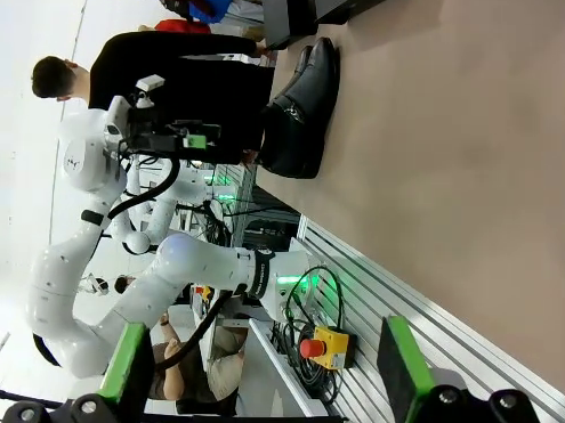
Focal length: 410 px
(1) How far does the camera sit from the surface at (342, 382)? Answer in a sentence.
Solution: The camera is 31.9 in from the surface at (342, 382).
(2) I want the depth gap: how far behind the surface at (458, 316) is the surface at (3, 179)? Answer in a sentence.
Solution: I'd say 140.4 in.
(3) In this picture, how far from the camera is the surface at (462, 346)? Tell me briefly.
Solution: Maybe 20.5 in.
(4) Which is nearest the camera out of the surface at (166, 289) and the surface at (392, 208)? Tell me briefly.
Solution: The surface at (392, 208), by the look of it.
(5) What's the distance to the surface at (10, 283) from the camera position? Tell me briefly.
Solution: Roughly 150.3 in from the viewpoint.
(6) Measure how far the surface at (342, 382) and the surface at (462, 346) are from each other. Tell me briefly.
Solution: Best guess: 14.1 in.
